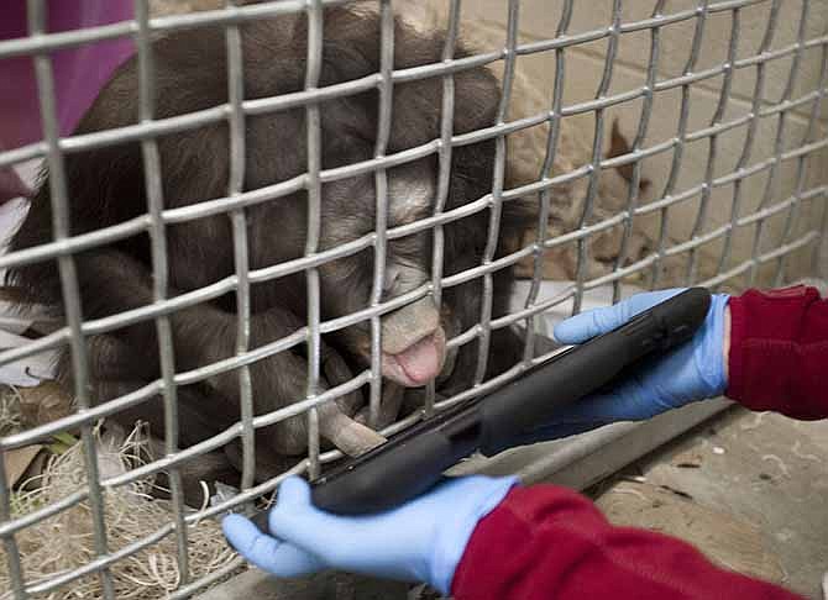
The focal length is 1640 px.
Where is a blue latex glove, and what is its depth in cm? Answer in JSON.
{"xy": [370, 537], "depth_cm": 103.9}
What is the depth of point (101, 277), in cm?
136.8
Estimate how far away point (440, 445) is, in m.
1.056
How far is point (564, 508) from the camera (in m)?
1.027
